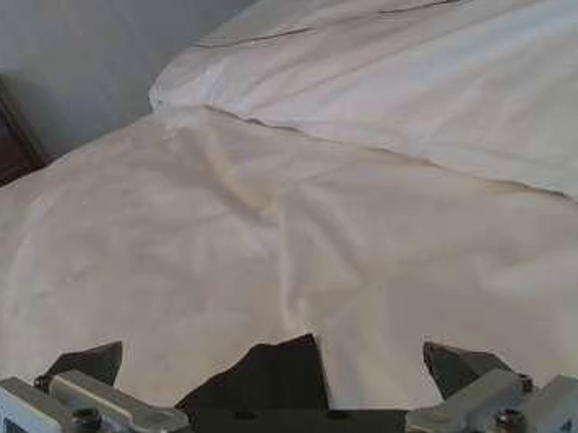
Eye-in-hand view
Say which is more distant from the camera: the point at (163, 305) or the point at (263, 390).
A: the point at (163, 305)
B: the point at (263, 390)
A
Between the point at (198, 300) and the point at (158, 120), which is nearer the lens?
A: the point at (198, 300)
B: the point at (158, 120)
A
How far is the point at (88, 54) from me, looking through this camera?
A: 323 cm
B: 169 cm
A
